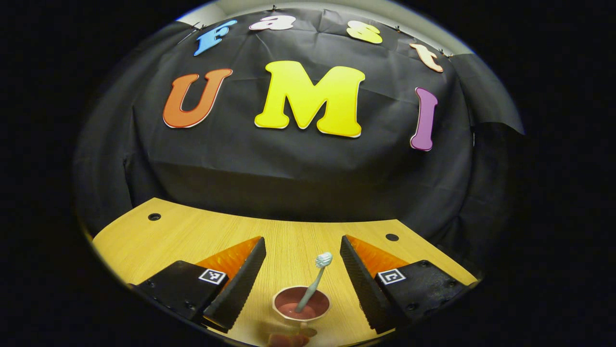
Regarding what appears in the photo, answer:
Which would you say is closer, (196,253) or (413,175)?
(196,253)

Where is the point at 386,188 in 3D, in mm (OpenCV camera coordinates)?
(318, 49, 564)

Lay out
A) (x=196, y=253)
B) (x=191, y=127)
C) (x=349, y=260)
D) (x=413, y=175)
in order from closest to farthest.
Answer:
1. (x=349, y=260)
2. (x=196, y=253)
3. (x=191, y=127)
4. (x=413, y=175)

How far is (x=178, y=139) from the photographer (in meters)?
0.388

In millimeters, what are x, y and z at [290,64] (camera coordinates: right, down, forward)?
(-60, -454, 403)

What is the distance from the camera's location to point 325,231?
492 mm

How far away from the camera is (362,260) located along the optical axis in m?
0.096

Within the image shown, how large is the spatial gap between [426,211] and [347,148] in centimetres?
59.8

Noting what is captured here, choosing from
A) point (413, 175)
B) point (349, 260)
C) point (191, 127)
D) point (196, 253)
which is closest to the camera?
point (349, 260)

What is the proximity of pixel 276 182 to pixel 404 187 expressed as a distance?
528 mm

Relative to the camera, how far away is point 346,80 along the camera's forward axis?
1.450ft

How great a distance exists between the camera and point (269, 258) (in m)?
0.319

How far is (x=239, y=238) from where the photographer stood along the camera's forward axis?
0.367 meters

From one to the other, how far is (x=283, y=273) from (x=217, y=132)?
1.612ft

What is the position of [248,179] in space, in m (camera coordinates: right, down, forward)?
(-0.191, 0.008, 0.470)

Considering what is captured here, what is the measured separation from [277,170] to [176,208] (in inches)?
16.32

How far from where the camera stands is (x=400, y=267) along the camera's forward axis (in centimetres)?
6.8

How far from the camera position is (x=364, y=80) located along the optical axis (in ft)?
1.451

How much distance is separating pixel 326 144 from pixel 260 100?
27.2 cm

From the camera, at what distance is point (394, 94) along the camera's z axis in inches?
17.66

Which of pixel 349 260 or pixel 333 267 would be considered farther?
pixel 333 267

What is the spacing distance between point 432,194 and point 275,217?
0.767m
